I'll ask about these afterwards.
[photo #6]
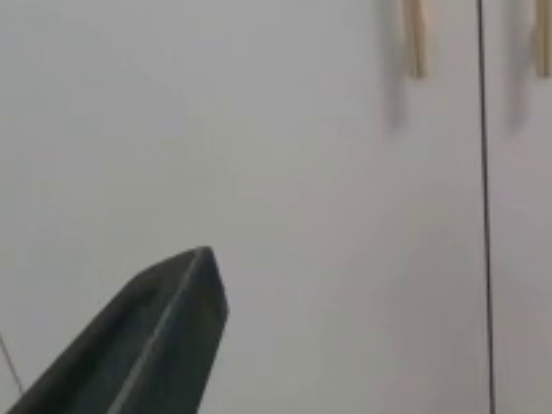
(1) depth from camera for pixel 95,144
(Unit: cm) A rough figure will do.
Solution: Roughly 68 cm
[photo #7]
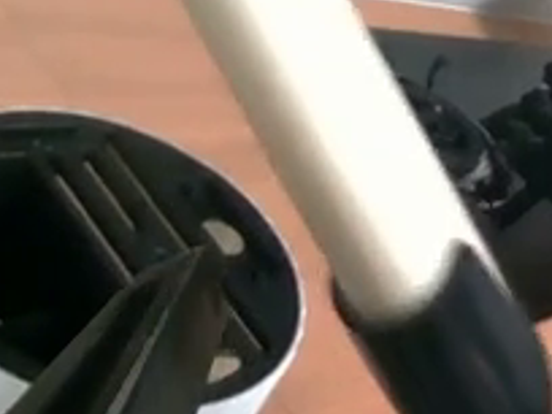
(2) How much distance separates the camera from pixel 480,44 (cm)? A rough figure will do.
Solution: Roughly 116 cm
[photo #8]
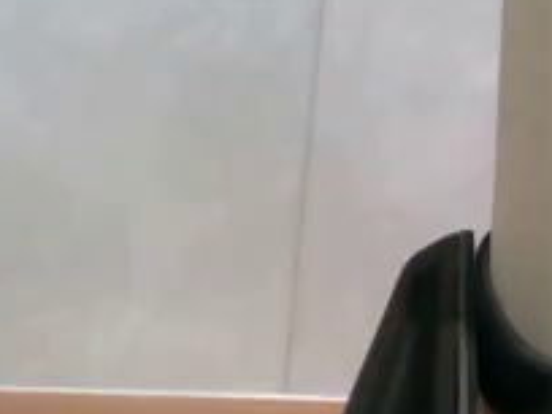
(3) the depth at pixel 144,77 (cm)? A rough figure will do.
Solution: Roughly 69 cm
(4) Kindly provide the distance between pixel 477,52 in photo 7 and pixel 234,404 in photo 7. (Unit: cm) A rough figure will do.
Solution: Roughly 94 cm
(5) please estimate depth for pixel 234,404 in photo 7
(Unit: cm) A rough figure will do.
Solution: Roughly 28 cm
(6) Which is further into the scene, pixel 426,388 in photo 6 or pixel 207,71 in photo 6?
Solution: Pixel 426,388 in photo 6
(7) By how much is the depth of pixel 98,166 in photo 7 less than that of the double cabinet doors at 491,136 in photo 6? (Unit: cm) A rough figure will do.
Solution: 27 cm
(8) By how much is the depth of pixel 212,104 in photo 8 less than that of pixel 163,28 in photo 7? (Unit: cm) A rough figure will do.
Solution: 12 cm
